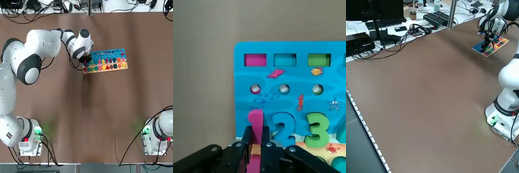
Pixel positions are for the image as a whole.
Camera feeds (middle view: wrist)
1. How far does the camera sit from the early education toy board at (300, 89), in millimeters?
~157 mm.
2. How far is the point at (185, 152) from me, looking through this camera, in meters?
~0.182 m.
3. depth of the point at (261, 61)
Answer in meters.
~0.160 m.
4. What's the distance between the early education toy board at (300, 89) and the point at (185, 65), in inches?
~5.5 in.
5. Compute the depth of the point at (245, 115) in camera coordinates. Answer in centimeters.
~16.6 cm.
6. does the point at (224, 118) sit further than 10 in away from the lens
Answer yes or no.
No.
